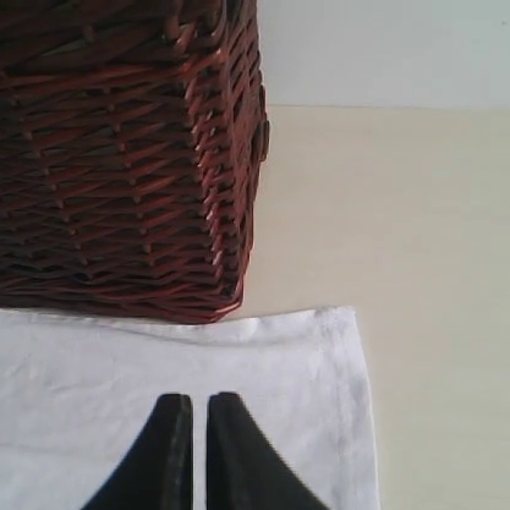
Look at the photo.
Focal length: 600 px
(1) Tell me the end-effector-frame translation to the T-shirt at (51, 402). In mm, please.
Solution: left by 93 millimeters, then down by 148 millimeters, then forward by 243 millimeters
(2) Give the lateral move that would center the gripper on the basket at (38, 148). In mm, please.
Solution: left by 78 millimeters
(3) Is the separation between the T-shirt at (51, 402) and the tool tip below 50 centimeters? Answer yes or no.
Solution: yes
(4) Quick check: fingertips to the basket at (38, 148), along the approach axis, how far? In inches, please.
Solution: 8.1 inches
